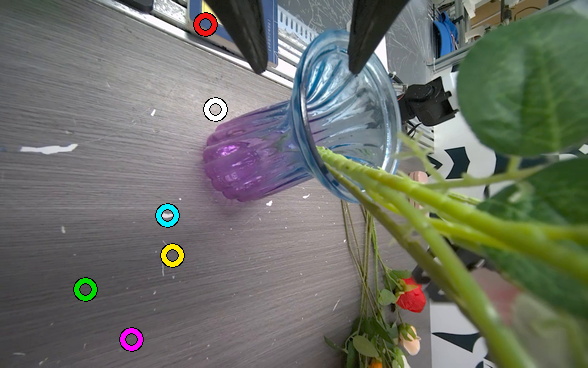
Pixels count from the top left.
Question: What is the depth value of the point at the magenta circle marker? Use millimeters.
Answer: Maybe 219 mm.

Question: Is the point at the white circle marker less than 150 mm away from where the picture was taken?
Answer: No.

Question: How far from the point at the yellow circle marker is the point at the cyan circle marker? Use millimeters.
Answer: Just about 46 mm.

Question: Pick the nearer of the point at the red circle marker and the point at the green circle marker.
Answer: The point at the green circle marker.

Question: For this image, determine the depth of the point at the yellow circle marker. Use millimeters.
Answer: 247 mm.

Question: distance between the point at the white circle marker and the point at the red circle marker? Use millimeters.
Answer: Somewhere around 100 mm.

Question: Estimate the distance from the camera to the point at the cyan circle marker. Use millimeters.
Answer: Roughly 246 mm.

